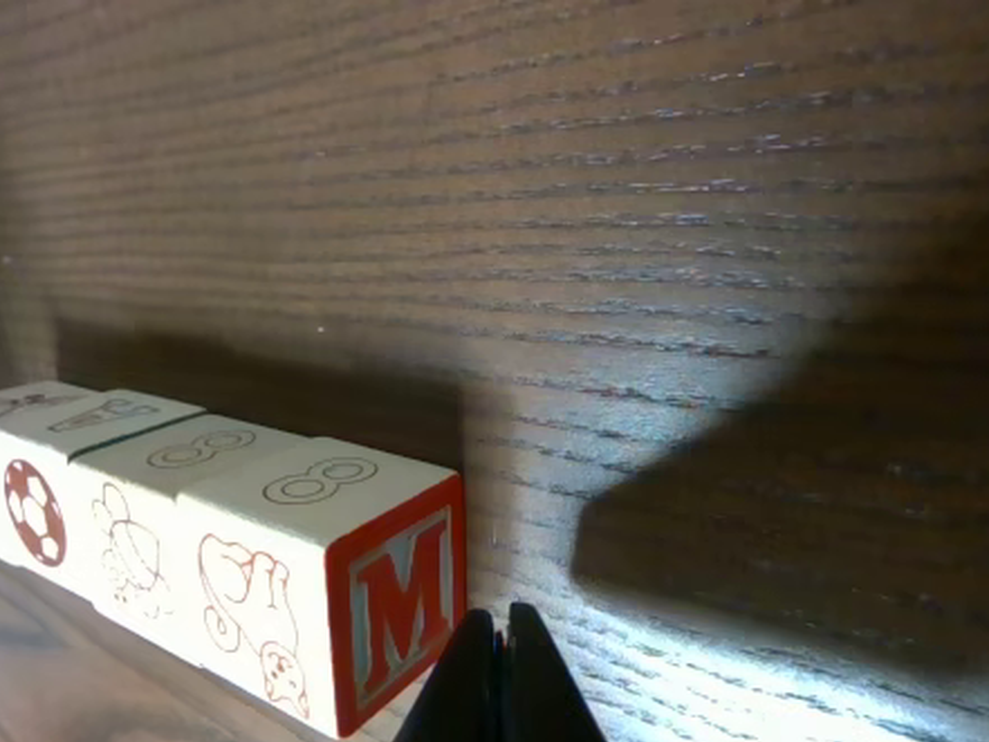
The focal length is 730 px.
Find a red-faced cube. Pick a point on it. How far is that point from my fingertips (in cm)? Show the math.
Where the fingertips would meet: at (485, 667), depth ≈ 9.5 cm
Red-faced cube: at (326, 527), depth ≈ 9.3 cm
Forward = object depth - fingertip depth = 9.3 - 9.5 = -0.2 cm
Right of the fingertips ≈ -2.0 cm
Down from the fingertips ≈ -1.8 cm
Distance = sqrt(forward^2 + right^2 + down^2) = sqrt((-0.2)^2 + (-2.0)^2 + (-1.8)^2) = 2.7 cm
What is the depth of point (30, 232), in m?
0.165
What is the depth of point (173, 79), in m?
0.127
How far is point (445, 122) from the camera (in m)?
0.099
